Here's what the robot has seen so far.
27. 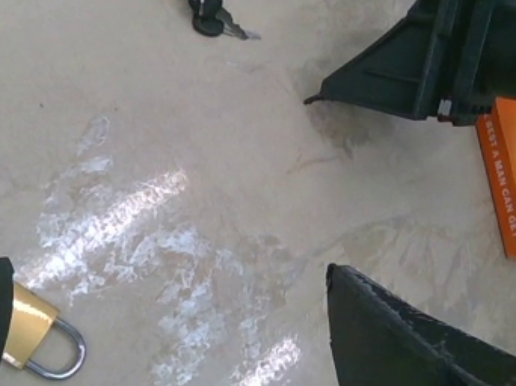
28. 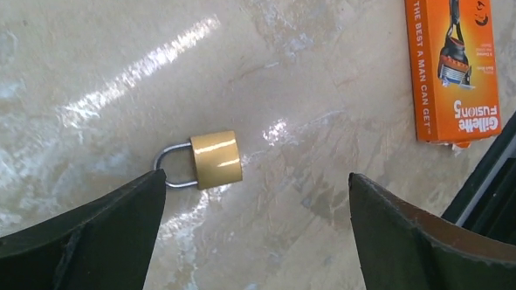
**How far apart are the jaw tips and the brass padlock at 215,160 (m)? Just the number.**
0.086

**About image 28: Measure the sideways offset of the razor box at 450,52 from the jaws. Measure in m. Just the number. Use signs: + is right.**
0.179

